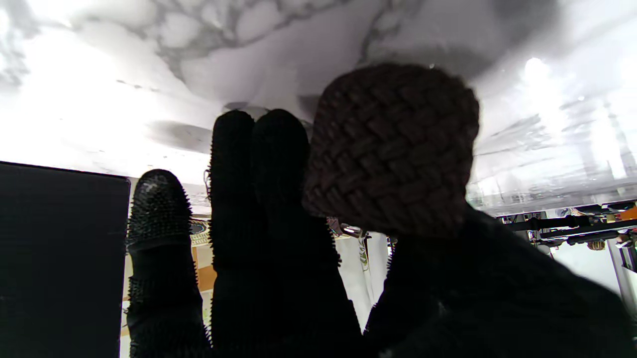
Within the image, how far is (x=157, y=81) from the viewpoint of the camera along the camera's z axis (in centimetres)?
7.7

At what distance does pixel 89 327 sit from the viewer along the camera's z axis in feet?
0.427

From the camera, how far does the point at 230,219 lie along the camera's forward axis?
0.090 m

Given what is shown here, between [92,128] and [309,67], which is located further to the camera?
[92,128]

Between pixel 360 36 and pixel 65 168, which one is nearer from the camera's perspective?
pixel 360 36

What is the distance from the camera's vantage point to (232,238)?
0.292 feet

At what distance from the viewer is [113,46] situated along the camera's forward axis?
0.063m

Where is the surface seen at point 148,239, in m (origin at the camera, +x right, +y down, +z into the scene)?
(-0.068, 0.024, 0.113)

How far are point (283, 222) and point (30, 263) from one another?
0.123 m

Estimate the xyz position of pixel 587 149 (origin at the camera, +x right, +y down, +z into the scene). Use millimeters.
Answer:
(189, -22, 182)

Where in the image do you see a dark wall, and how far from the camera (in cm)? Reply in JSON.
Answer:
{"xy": [60, 259], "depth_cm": 12.7}

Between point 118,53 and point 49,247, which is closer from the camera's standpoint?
point 118,53

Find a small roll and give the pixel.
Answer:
[393, 148]

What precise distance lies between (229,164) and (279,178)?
19 millimetres

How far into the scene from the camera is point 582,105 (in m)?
0.114

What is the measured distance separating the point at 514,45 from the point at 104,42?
0.343ft

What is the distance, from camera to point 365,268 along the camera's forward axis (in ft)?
4.605

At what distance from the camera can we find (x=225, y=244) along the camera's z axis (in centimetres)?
9.0

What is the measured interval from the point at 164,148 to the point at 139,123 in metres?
0.026
